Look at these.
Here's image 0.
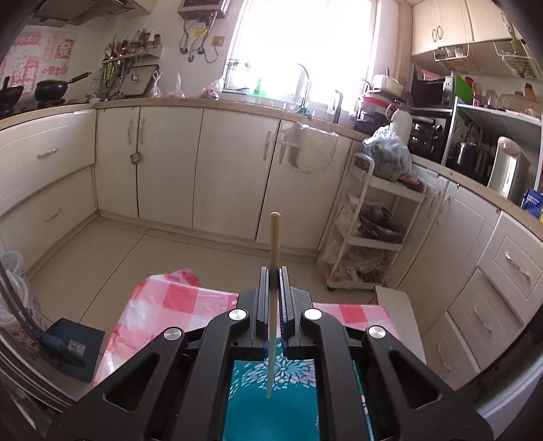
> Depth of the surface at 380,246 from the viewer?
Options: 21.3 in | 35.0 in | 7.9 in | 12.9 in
35.0 in
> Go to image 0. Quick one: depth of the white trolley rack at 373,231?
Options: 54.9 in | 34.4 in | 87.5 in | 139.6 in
34.4 in
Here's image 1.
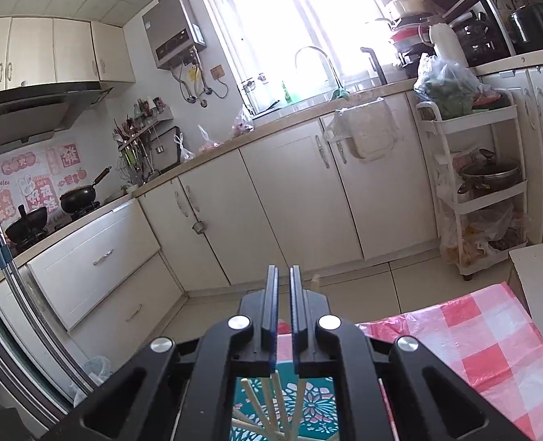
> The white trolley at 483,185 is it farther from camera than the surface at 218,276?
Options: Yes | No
No
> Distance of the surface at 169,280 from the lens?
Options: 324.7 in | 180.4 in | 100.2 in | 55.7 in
55.7 in
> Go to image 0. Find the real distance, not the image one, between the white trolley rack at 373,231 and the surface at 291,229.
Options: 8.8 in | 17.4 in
17.4 in
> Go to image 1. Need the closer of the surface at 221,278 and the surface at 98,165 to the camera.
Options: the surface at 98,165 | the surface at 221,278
the surface at 221,278
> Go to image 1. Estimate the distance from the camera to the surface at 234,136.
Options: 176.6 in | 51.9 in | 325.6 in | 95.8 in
51.9 in
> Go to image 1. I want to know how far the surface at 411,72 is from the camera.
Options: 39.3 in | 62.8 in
39.3 in
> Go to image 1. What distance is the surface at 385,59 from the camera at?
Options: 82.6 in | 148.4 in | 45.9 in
45.9 in
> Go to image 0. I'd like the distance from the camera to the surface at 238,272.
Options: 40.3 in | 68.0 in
40.3 in
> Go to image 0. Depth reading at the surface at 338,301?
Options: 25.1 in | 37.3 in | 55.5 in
37.3 in
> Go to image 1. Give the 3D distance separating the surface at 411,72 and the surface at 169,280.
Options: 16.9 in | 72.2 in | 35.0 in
72.2 in
